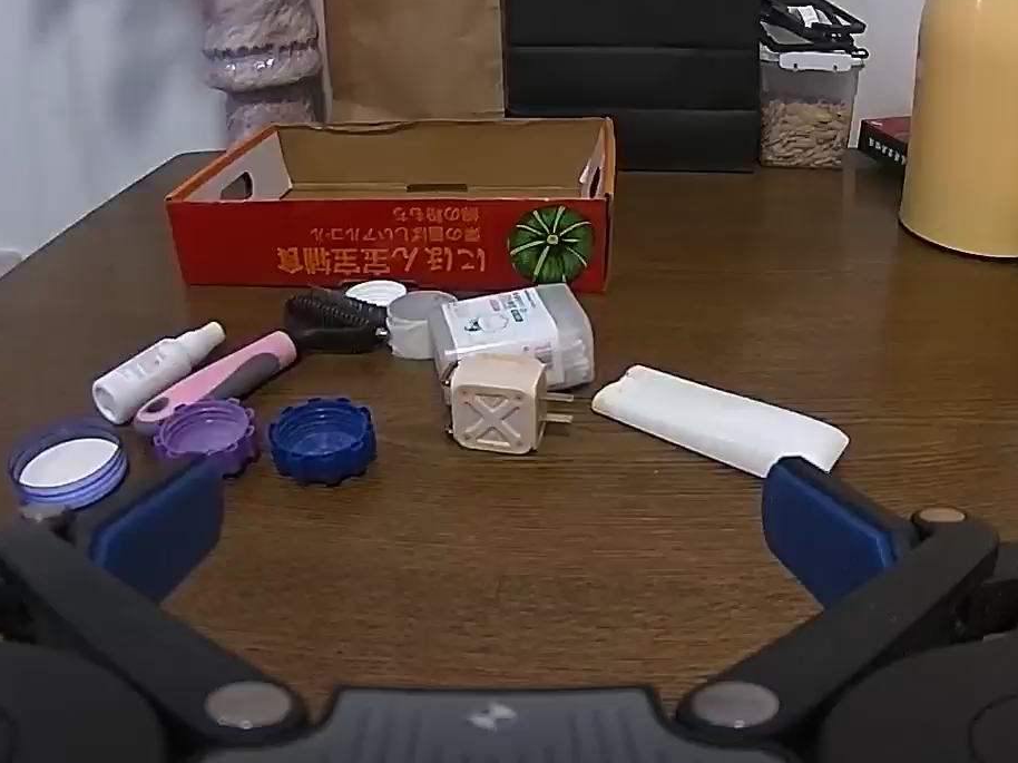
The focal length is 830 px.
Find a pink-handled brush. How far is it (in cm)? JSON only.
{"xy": [227, 371], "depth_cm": 45.4}
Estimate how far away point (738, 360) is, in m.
0.482
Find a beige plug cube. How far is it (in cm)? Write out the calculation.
Location: (497, 404)
Edges: (490, 451), (496, 352)
Apparent span = √((496 - 490)² + (451 - 352)²) = 99 px
Real span ≈ 5.0 cm
Distance from the camera = focal length × real span / apparent span = 830 × 5.0 / 99 = 41.9 cm
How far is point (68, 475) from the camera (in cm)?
38.5
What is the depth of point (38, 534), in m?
0.077
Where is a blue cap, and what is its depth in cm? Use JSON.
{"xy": [324, 438], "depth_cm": 40.3}
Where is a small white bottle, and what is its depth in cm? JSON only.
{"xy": [157, 356], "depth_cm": 45.5}
